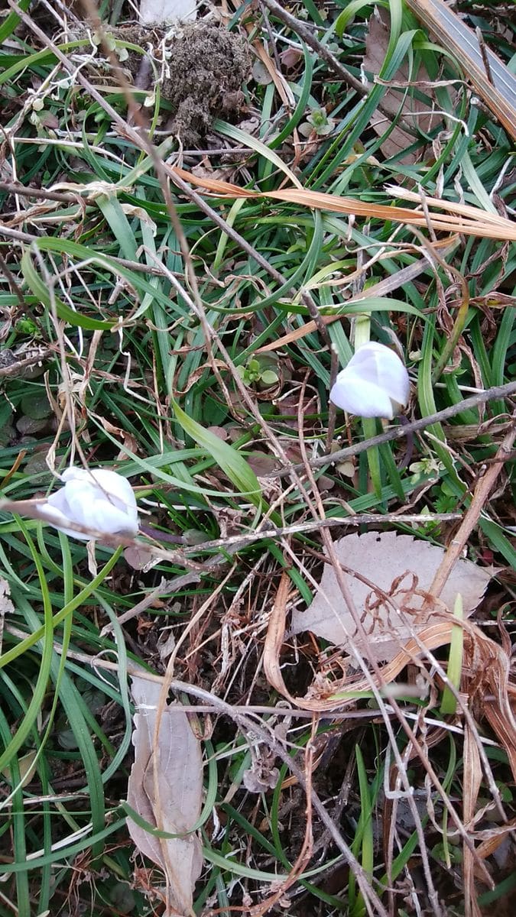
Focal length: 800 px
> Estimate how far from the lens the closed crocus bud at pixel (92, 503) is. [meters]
0.250 m.
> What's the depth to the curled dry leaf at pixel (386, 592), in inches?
11.4 in.
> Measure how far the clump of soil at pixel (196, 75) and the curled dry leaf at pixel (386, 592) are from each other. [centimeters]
21.0 cm.
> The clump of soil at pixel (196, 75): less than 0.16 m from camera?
No.
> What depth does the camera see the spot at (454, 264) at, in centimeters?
30.4 cm.
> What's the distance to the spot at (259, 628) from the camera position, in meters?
0.290 m.
